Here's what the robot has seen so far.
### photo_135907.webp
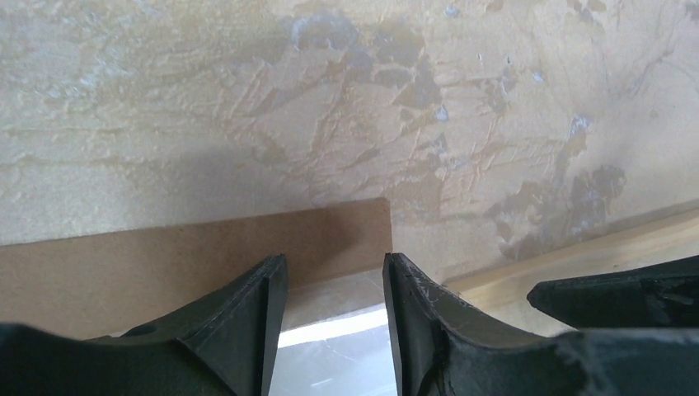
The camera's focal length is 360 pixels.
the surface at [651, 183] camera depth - 26.6 cm
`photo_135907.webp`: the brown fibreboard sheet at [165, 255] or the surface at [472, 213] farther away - The surface at [472, 213]
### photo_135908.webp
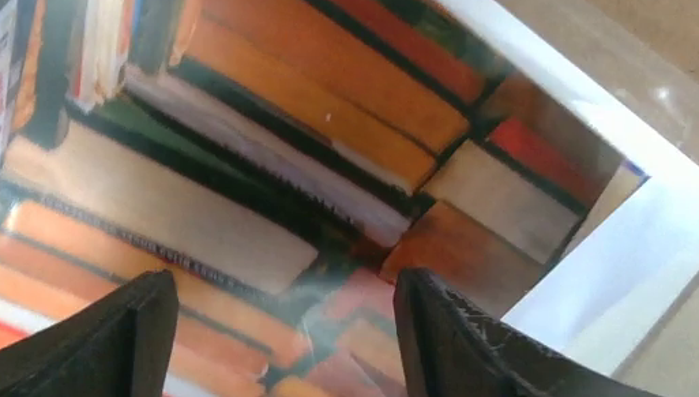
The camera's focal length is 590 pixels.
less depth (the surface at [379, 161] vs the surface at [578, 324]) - The surface at [379, 161]
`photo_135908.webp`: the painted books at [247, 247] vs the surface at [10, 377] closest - The surface at [10, 377]
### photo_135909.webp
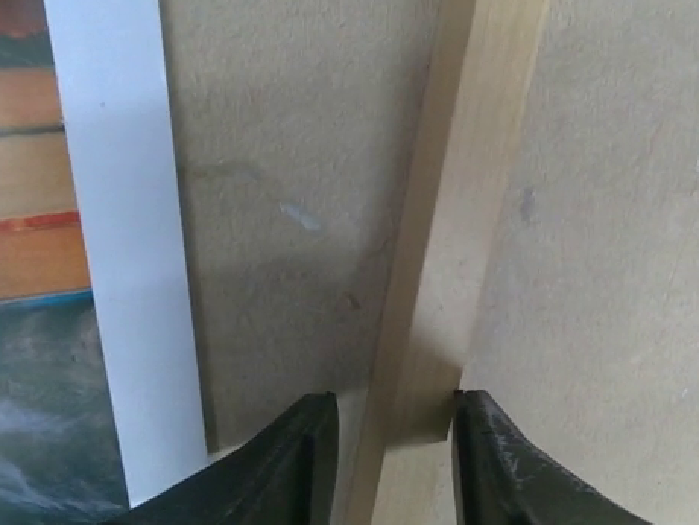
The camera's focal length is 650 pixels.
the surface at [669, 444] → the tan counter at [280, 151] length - 15.4 cm
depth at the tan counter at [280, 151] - 13.0 cm
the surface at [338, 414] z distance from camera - 15.2 cm
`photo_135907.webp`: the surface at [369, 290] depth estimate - 17.2 cm
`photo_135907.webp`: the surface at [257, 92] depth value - 14.6 cm
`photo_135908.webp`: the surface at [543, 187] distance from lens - 16.2 cm
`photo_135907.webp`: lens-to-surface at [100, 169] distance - 12.6 cm
